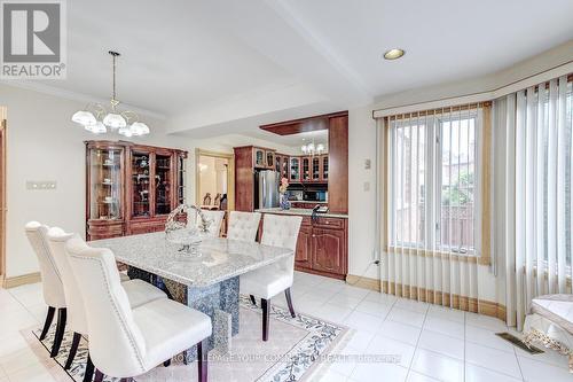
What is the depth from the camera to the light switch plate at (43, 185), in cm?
346.1
